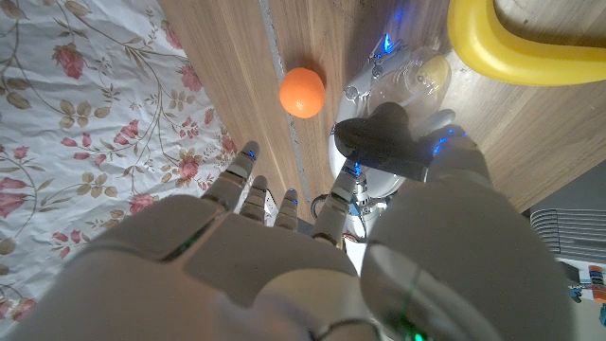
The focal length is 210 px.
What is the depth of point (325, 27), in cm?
29.5
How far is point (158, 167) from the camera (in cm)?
48.7
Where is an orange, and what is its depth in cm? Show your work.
Position in the image: (302, 92)
Endpoints: (279, 87), (324, 98)
Size in the image = sqrt((324 - 279)**2 + (98 - 87)**2) = 46 px
Real size ~ 7.3 cm
Distance = focal length * real size / size in the image = 210 * 7.3 / 46 = 33.3 cm
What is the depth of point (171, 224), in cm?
6.1
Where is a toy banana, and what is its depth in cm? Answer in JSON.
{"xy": [521, 46], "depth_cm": 20.3}
